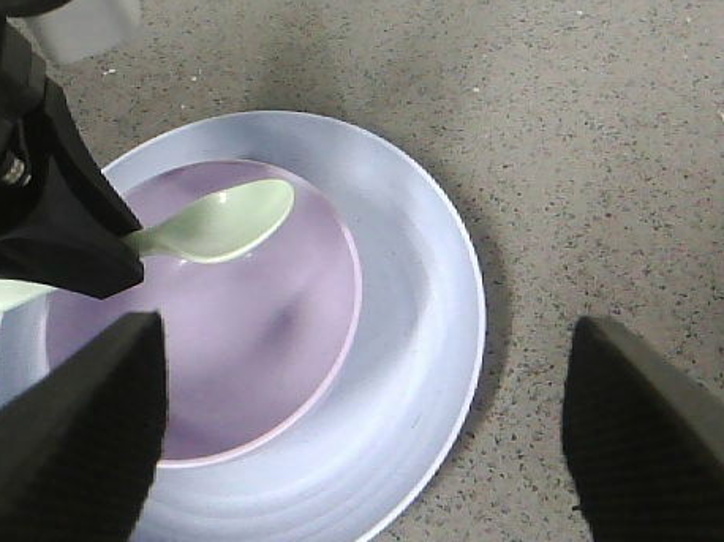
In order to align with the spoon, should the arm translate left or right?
left
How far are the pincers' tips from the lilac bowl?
25.2 cm
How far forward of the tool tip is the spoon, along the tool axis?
18.3 cm
